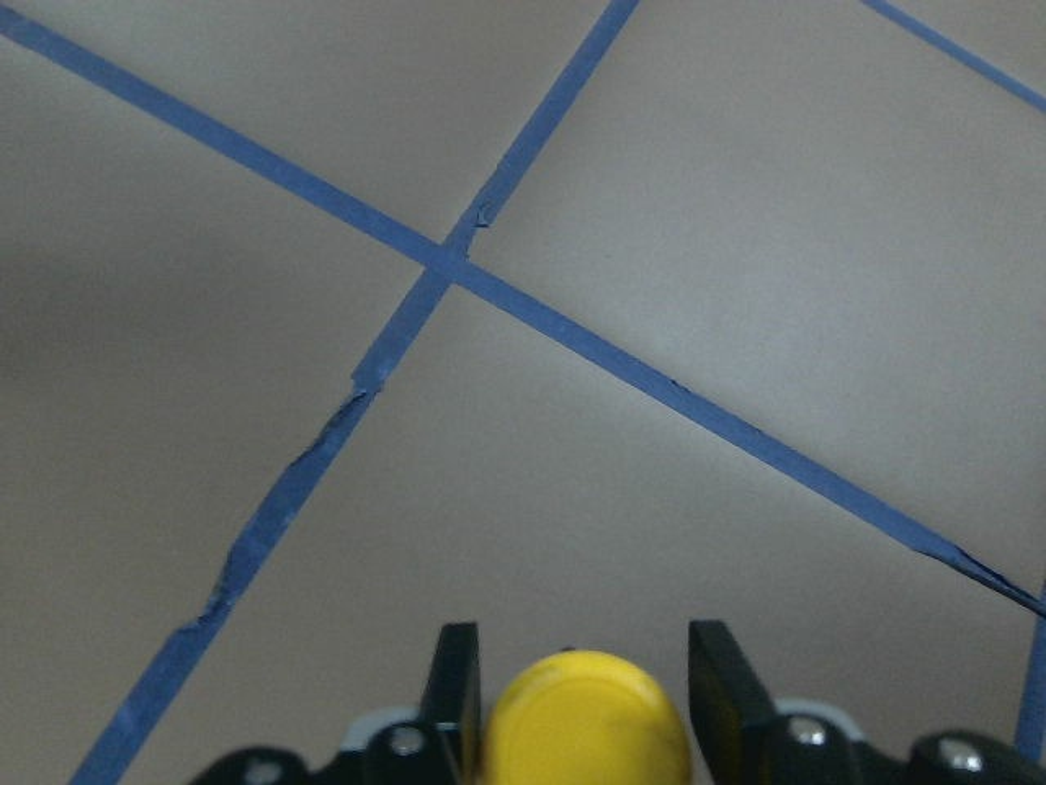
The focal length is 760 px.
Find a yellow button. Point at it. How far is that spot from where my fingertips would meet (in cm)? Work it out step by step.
Where the fingertips would meet: at (583, 671), depth ≈ 16.0 cm
Yellow button: at (582, 718), depth ≈ 13.5 cm
Forward = object depth - fingertip depth = 13.5 - 16.0 = -2.5 cm
Right of the fingertips ≈ -0.2 cm
Down from the fingertips ≈ -0.1 cm
Distance = √(forward² + right² + down²) = √((-2.5)² + (-0.2)² + (-0.1)²) = 2.5 cm
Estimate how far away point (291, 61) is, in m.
0.270
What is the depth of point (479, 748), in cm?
13.6
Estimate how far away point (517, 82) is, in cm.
28.9
